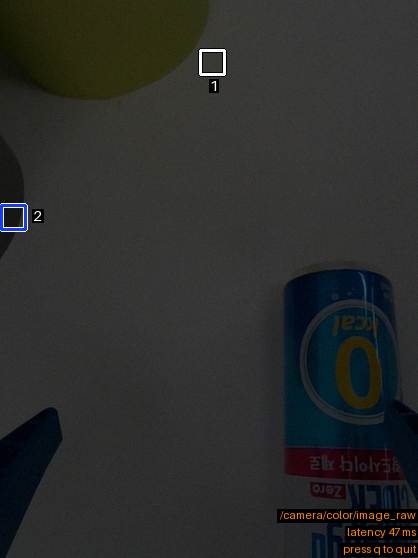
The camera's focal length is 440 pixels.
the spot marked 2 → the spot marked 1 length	6.9 in
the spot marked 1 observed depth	12.5 in
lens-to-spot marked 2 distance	11.6 in
